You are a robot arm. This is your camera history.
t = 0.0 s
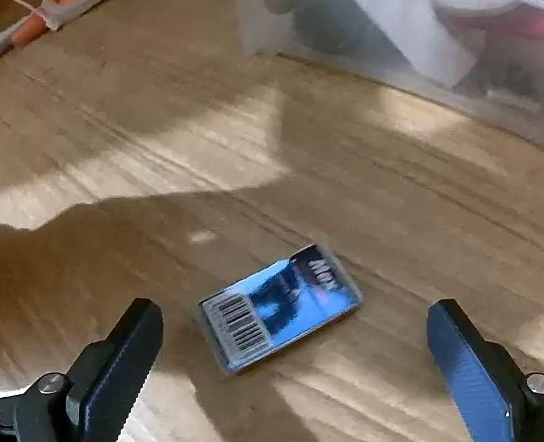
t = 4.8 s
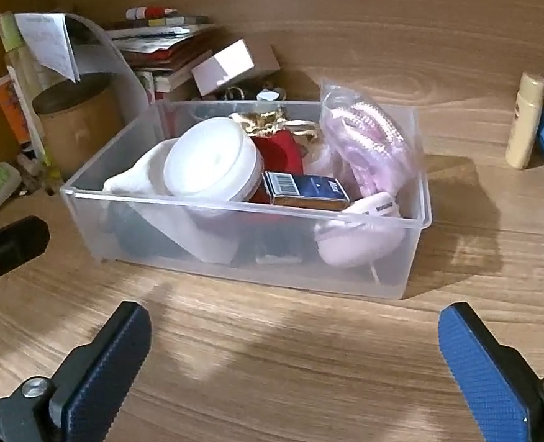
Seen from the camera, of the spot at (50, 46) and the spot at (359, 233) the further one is the spot at (50, 46).
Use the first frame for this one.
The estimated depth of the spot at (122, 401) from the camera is 8.1 centimeters.
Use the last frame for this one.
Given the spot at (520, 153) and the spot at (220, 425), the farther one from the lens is the spot at (520, 153).
